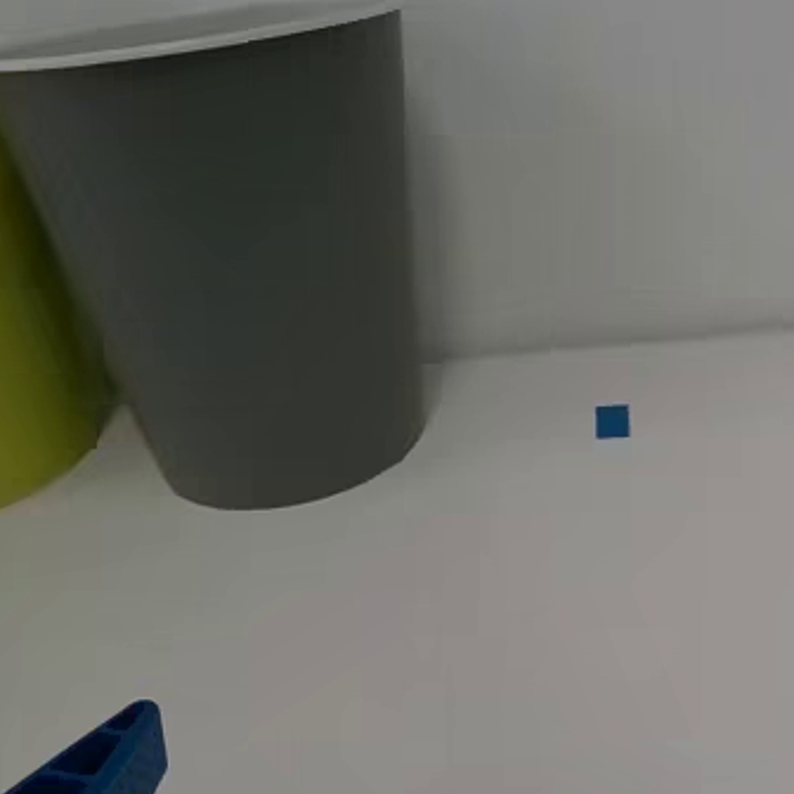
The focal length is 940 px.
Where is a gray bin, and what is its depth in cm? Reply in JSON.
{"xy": [228, 258], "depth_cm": 41.4}
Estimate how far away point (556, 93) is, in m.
0.546
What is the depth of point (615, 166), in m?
0.568
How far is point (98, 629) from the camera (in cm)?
41.8
